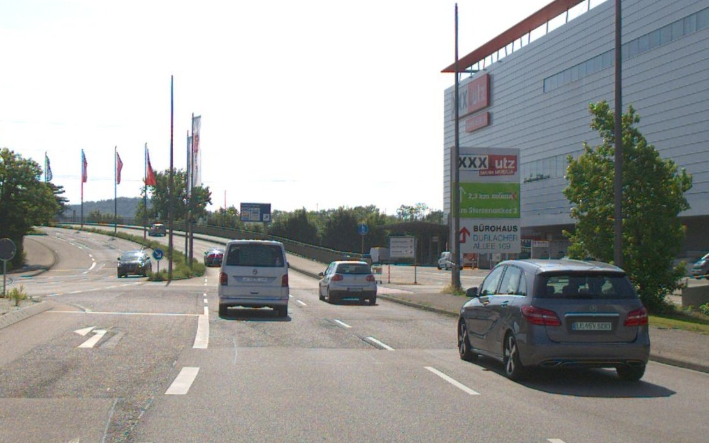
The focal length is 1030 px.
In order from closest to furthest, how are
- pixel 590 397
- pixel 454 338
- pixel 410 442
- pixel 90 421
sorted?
pixel 410 442, pixel 90 421, pixel 590 397, pixel 454 338

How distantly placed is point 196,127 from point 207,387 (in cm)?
6753

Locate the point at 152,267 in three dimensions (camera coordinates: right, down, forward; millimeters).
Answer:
(-11523, 2487, 58338)

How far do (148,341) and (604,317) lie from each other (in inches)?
328

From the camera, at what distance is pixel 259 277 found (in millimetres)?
26250

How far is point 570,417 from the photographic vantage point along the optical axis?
9.83 meters

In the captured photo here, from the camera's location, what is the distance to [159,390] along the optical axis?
11480 mm

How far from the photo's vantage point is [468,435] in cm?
872

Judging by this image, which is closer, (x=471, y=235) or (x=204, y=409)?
(x=204, y=409)

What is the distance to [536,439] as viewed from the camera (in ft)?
28.5

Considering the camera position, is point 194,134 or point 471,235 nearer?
point 471,235

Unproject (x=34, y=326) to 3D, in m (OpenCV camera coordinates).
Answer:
(-6.40, 1.99, 20.31)

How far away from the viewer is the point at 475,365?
576 inches

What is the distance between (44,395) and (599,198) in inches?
1085

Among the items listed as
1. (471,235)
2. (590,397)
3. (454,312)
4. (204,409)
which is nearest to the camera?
(204,409)

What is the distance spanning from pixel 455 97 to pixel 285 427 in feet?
110

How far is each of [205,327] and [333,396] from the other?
33.8ft

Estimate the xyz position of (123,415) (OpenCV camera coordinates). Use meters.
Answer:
(-2.19, 1.75, 9.61)

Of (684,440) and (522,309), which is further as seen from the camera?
(522,309)

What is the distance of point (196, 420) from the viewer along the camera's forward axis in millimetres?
9360

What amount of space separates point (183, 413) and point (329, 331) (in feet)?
37.0

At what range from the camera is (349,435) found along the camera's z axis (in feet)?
28.7

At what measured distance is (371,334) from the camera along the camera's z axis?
66.9 ft
